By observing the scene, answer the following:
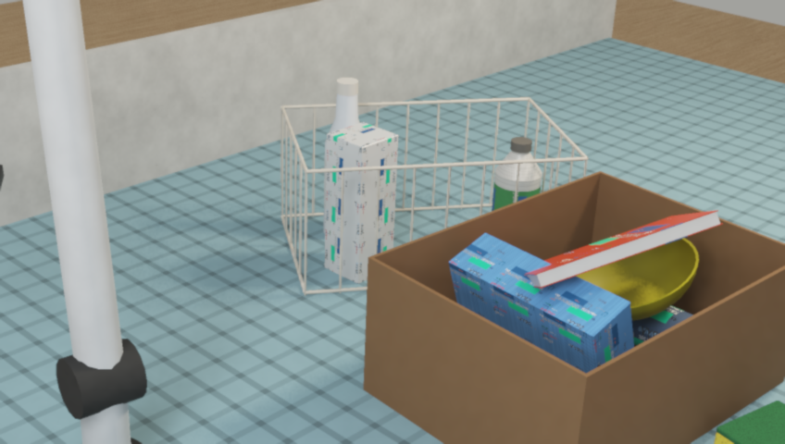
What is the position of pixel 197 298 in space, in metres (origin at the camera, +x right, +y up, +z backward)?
(-0.252, -0.099, -1.465)

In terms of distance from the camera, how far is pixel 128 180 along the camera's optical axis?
177.2 centimetres

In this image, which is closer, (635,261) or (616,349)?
(616,349)

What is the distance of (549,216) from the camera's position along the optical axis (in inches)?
55.74

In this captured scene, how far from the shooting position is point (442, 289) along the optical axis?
132.0 cm

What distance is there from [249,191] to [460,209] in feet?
1.090

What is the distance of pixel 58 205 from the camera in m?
0.987

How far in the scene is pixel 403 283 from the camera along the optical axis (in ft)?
3.884

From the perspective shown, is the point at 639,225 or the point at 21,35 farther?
the point at 21,35

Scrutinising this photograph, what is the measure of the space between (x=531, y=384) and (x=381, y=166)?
0.480 metres

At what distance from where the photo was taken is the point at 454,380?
1.162 m

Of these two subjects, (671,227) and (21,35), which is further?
(21,35)

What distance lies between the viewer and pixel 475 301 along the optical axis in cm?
126.9

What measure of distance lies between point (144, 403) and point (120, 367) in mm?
210

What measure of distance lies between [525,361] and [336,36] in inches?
41.82

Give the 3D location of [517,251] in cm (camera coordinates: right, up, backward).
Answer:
(13.9, -3.2, -125.6)

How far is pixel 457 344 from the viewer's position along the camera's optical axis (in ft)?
3.752
